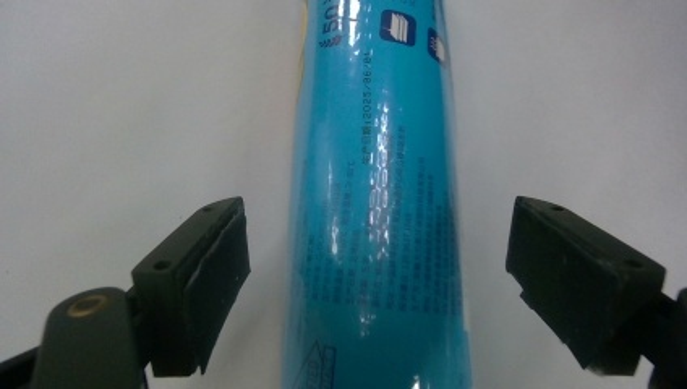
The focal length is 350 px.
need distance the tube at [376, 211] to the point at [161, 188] 3.8 inches
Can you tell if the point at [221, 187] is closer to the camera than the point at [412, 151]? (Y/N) N
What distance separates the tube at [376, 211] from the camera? 3.8 inches
